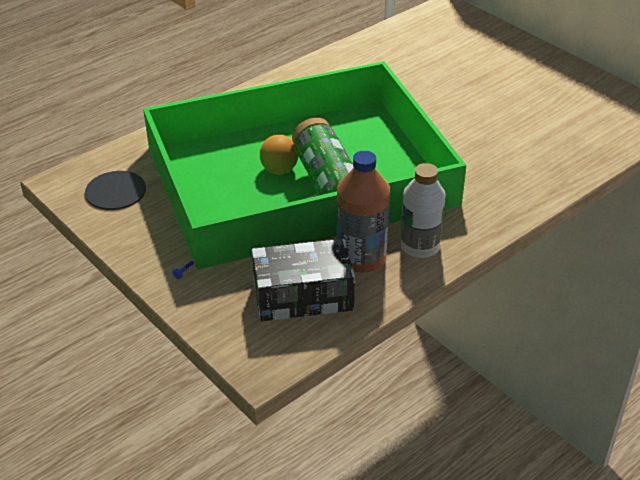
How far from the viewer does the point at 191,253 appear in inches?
54.49

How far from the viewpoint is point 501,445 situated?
90.48 inches

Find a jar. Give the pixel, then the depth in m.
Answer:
[321, 154], 1.425 m

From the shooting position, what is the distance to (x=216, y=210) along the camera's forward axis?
1456 millimetres

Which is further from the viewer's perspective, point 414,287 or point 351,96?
point 351,96

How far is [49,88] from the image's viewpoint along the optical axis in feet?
11.263

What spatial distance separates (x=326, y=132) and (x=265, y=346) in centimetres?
35.6

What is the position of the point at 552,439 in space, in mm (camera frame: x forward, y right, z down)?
(2311, 537, 461)

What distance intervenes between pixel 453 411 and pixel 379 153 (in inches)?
39.46

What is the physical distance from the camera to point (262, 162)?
4.914ft

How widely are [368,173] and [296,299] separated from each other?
0.185 m

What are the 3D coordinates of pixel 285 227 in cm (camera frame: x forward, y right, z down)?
(137.2, -4.7, -1.7)

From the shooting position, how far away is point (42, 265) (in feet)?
9.056

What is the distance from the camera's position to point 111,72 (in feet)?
11.514

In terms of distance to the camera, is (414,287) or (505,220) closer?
(414,287)

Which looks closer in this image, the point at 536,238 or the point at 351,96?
the point at 536,238

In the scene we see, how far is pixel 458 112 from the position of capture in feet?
5.414

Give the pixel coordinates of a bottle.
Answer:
(422, 213)

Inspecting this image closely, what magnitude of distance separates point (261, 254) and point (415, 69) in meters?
0.605
